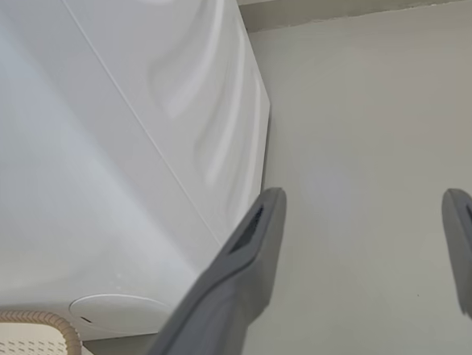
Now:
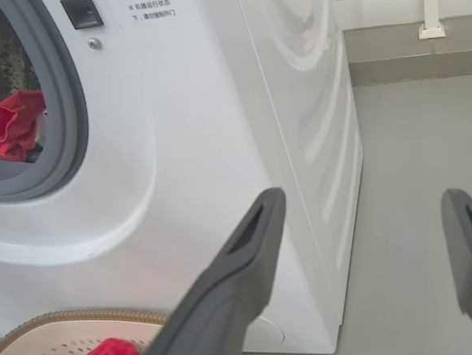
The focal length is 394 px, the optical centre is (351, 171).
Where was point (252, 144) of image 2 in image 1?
[54, 95]
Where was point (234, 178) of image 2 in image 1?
[47, 143]
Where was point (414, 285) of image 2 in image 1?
[327, 238]
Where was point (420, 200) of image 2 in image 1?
[332, 148]
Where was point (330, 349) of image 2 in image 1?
hidden
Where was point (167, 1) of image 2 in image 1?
out of view
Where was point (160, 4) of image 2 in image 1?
out of view
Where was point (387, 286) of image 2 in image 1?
[298, 243]
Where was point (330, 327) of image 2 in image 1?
hidden
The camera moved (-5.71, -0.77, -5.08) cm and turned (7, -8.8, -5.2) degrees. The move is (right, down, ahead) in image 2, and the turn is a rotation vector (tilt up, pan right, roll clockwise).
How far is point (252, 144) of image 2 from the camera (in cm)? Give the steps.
Same point in image 1: (54, 95)
Lens distortion: too large to triangulate
Estimated depth ≈ 31.0 cm
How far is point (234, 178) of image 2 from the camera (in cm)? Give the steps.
Same point in image 1: (47, 143)
Lens distortion: too large to triangulate
Estimated depth ≈ 33.2 cm
